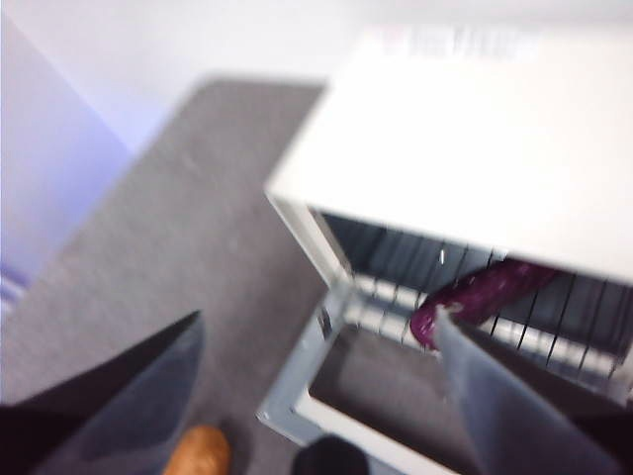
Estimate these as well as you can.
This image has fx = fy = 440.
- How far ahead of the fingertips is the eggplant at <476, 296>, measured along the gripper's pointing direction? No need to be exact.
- about 20 centimetres
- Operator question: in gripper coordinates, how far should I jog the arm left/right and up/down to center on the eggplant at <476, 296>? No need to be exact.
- 12 centimetres to the right and 10 centimetres down
